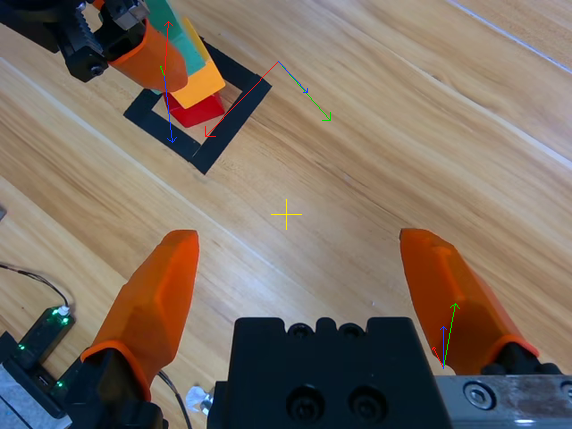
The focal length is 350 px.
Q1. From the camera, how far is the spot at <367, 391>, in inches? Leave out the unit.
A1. 2.7

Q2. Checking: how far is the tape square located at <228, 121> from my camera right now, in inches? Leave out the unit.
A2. 12.6

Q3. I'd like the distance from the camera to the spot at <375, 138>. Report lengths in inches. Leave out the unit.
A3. 12.1

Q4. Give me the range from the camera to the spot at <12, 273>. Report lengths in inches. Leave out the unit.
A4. 12.9

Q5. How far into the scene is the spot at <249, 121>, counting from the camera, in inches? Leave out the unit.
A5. 12.6

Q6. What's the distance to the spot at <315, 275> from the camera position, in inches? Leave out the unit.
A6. 11.9

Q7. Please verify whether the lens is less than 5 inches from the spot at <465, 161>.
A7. no

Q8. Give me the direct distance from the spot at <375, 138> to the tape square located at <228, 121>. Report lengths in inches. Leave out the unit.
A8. 5.3

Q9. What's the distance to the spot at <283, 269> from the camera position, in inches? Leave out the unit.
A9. 12.0

